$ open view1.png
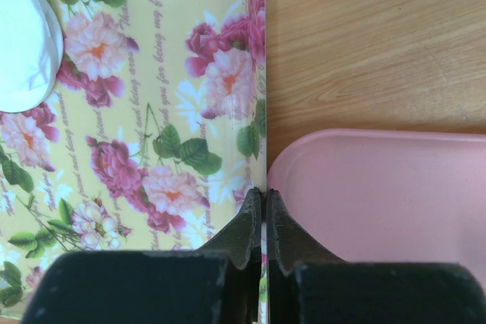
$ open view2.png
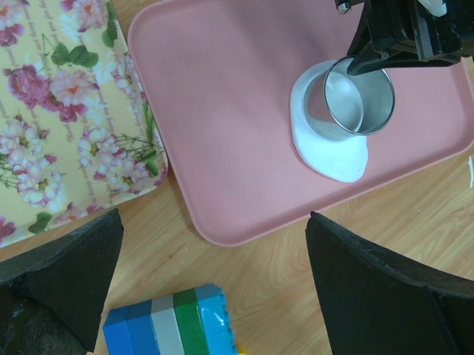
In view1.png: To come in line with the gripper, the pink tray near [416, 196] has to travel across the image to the left.
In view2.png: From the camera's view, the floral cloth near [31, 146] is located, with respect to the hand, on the left.
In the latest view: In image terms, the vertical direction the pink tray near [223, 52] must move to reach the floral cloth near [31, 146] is down.
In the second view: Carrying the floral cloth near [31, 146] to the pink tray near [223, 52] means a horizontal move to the right in the frame.
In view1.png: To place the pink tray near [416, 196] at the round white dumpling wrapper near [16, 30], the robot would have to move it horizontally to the left in the image.
